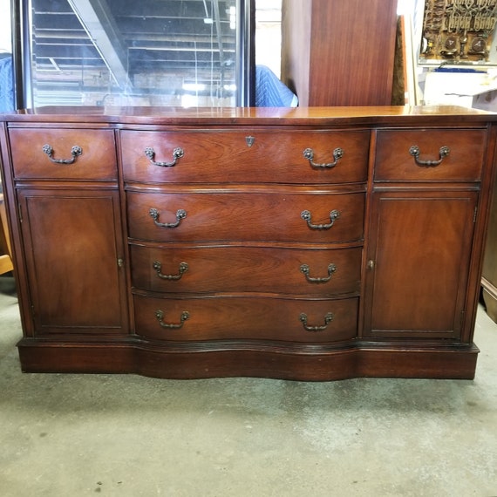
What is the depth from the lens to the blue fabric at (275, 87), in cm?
254.1
